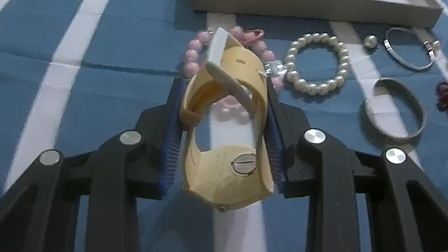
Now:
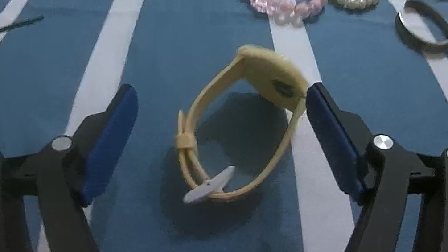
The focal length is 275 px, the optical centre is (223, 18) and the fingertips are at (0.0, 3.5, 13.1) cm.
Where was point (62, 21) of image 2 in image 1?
out of view
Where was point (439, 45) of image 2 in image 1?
[409, 138]
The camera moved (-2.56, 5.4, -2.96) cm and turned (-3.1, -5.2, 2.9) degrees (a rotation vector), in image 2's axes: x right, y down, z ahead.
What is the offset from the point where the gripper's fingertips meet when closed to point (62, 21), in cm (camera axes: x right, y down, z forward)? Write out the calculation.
Same point in image 1: out of view, so can't triangulate
Depth by eye ≈ 20.8 cm
Right of the camera ≈ -13.9 cm
Down from the camera ≈ 0.2 cm
From the fingertips = (right, down, depth) - fingertips = (-13.9, 0.2, 20.8) - (0.0, 3.5, 13.1) = (-13.9, -3.3, 7.7) cm
Is that point where the fingertips would close? no
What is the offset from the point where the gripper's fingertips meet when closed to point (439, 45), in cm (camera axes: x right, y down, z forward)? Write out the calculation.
Same point in image 1: (409, 138)
Lens distortion: too large to triangulate
Depth by eye ≈ 18.1 cm
Right of the camera ≈ 18.7 cm
Down from the camera ≈ 2.3 cm
From the fingertips = (right, down, depth) - fingertips = (18.7, 2.3, 18.1) - (0.0, 3.5, 13.1) = (18.7, -1.2, 5.0) cm
Is that point where the fingertips would close? no
